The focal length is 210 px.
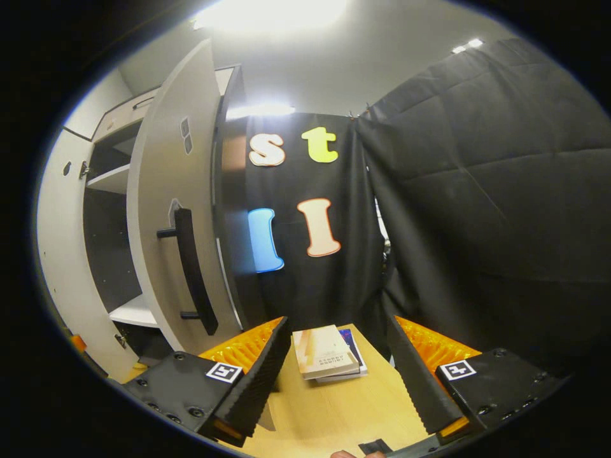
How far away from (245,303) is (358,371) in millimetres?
412

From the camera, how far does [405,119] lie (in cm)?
67.6

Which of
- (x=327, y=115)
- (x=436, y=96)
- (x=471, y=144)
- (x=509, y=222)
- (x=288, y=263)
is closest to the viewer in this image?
(x=509, y=222)

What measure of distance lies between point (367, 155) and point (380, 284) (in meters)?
0.816

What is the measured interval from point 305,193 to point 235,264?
663 mm

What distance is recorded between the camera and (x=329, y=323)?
972mm

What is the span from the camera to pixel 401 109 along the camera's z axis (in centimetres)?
68.5

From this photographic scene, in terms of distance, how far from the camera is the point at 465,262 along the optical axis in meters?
0.502

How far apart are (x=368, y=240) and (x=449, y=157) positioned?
0.627 meters

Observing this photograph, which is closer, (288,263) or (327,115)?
(288,263)

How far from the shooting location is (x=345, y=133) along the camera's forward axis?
109.9 cm

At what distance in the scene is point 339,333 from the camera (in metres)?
0.653

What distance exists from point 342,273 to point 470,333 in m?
0.701

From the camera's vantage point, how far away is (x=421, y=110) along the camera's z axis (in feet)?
1.894

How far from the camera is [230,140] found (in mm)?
436

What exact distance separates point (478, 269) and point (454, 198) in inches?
10.89

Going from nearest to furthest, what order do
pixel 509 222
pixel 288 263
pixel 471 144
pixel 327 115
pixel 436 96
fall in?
pixel 509 222
pixel 471 144
pixel 436 96
pixel 288 263
pixel 327 115

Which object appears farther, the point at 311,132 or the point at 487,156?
the point at 311,132

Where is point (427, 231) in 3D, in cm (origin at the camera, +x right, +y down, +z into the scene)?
(46.8, 1.1, 68.2)

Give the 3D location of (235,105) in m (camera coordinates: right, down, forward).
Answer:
(-0.208, -0.381, 0.437)

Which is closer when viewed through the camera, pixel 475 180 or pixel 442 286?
pixel 475 180

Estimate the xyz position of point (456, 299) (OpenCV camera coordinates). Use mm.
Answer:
(535, 295, 540)

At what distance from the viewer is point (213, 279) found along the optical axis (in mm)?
329
